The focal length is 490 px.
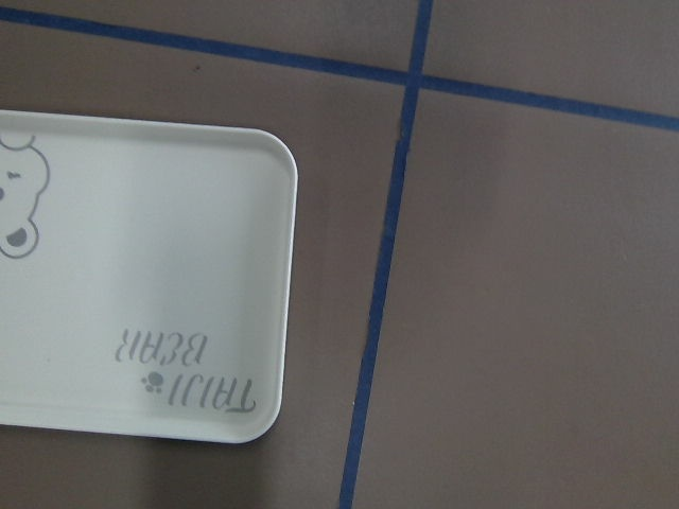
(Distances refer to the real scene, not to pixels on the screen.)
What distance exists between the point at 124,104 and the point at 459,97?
250 millimetres

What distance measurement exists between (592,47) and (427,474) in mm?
345

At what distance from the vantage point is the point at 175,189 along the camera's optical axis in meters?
0.362

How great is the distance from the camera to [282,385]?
36.4 centimetres

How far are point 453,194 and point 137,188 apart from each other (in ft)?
0.770

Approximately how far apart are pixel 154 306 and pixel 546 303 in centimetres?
29.3

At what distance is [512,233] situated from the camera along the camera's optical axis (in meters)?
0.368

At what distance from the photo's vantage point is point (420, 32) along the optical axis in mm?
367

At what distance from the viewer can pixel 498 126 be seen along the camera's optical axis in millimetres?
368

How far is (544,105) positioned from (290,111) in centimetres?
19.1

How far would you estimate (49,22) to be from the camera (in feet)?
1.188

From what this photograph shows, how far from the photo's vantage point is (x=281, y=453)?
1.195 feet

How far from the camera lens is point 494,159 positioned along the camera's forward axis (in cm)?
36.8

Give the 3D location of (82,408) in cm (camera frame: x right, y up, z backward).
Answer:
(-19.0, -11.5, -36.0)

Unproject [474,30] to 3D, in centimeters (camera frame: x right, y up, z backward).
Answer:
(10.1, 16.7, -36.8)

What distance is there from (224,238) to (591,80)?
0.985 ft

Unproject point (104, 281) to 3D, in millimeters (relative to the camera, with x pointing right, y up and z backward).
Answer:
(-174, -21, -362)

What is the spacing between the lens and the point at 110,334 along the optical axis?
14.23 inches
